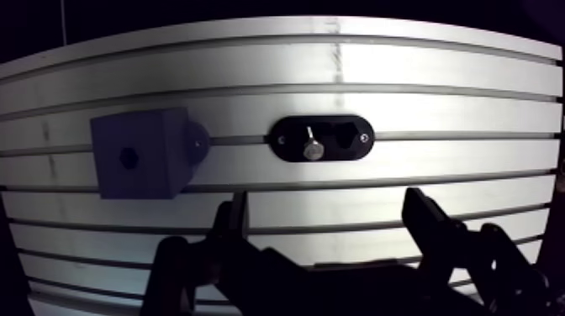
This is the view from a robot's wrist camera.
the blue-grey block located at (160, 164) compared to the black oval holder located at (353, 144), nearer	The blue-grey block
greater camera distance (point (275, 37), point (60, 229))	Point (60, 229)
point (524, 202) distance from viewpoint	331 millimeters
